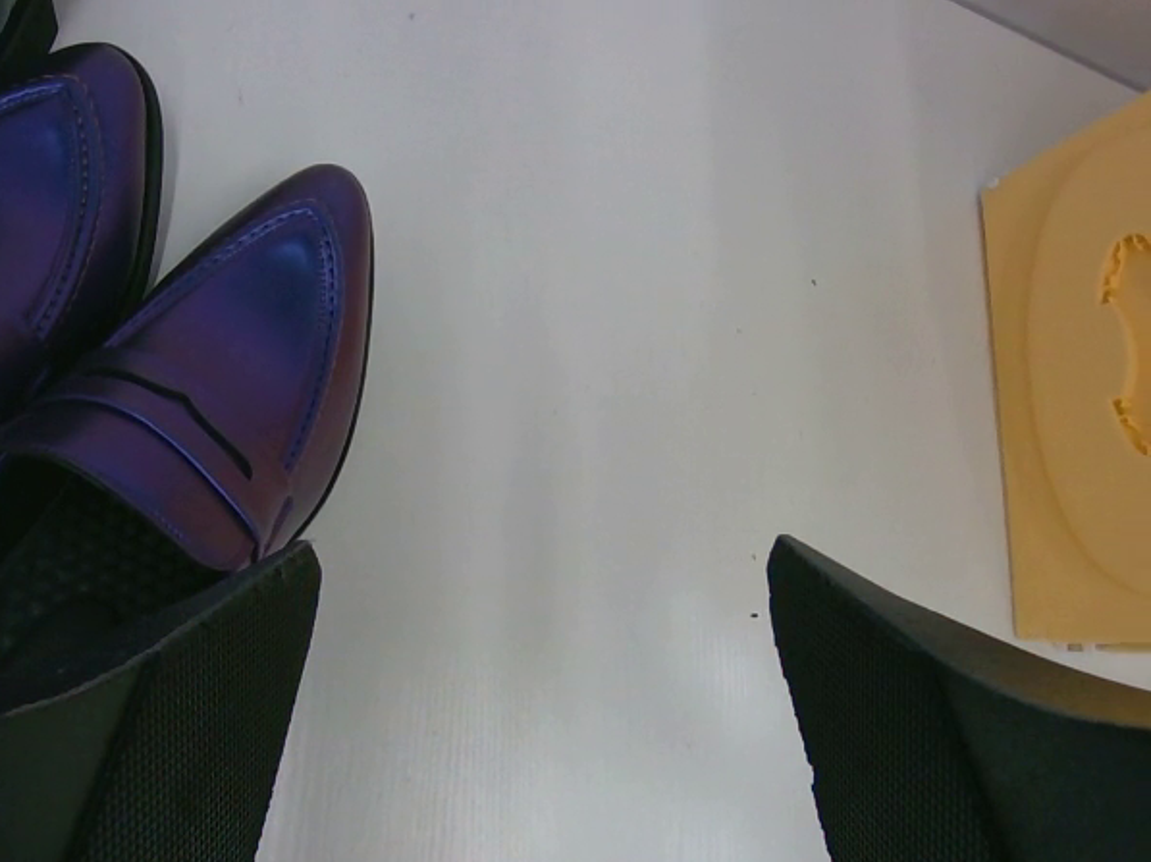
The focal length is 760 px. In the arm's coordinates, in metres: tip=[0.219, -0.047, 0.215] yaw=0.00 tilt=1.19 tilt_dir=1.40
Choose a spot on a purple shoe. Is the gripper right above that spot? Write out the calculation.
Purple shoe: pixel (189, 446)
Where the gripper would land: (356, 621)
Offset right in the picture ~ -0.072 m
Offset up in the picture ~ 0.048 m
Picture right, in the arm's axes = (cos(yaw), sin(yaw)) = (cos(0.00), sin(0.00)) = (1.000, 0.000)
Picture up, in the arm's axes = (-sin(yaw), cos(yaw)) = (0.000, 1.000)
Move = offset right * picture right + offset up * picture up = -0.072 * (1.000, 0.000) + 0.048 * (0.000, 1.000) = (-0.072, 0.048) m
New position = tip + move = (0.219, -0.047) + (-0.072, 0.048) = (0.147, 0.001) m
Distance to move = sqrt((-0.072)**2 + 0.048**2) = 0.087 m
Lined up (within 0.02 m)? 0.087 >= 0.02, so no
